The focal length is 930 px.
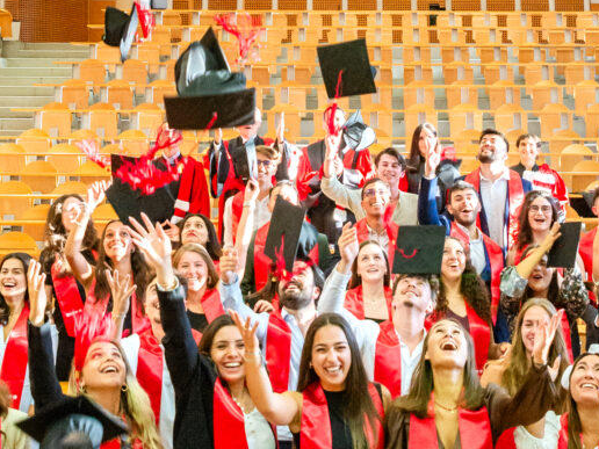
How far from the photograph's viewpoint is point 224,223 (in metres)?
4.27

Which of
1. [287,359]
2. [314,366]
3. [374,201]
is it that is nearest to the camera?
[314,366]

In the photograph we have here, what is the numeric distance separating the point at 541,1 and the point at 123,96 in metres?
6.93

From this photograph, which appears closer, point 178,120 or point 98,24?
point 178,120

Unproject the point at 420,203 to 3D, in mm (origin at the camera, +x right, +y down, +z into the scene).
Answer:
(483, -83, 3700)

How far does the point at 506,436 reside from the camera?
2400mm

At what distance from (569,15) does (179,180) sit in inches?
353

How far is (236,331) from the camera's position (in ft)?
8.05

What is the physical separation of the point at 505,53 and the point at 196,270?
755cm

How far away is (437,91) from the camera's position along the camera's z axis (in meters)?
8.93

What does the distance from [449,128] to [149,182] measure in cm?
427

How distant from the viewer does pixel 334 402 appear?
2.40 metres

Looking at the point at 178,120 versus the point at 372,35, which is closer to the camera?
the point at 178,120

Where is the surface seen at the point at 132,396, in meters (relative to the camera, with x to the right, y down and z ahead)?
(-0.44, 0.45, 2.44)

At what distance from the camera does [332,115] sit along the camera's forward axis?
4165 mm

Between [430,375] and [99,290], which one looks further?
[99,290]

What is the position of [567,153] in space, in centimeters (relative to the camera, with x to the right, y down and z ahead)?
(200, -53, 695)

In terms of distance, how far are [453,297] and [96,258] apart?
4.67ft

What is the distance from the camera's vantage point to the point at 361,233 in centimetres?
368

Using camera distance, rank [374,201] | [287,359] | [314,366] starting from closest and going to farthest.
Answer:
[314,366]
[287,359]
[374,201]

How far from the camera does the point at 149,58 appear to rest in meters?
9.51

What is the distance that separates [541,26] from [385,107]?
4484 mm

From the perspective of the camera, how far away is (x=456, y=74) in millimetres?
9199
